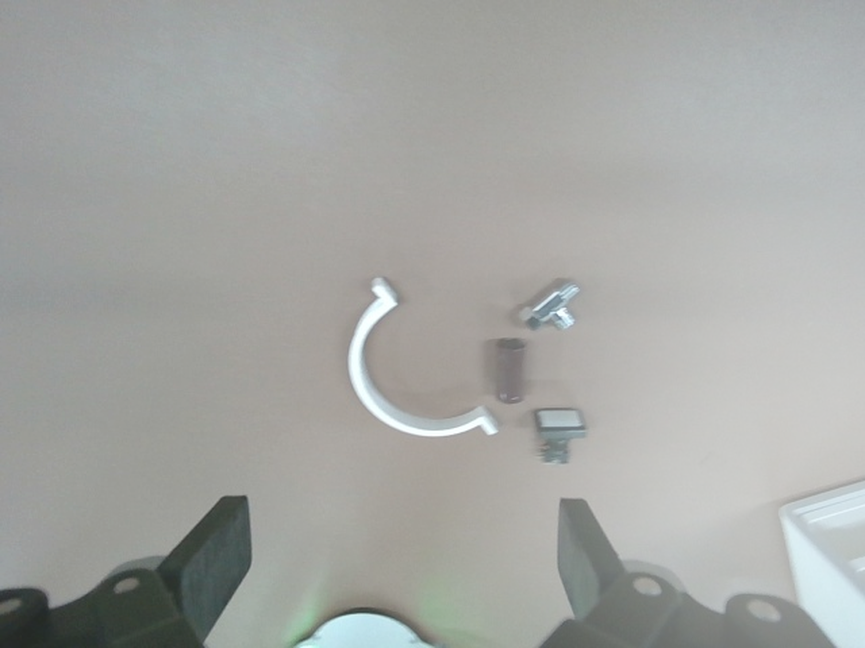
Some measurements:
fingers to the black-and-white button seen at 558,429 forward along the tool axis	14 inches
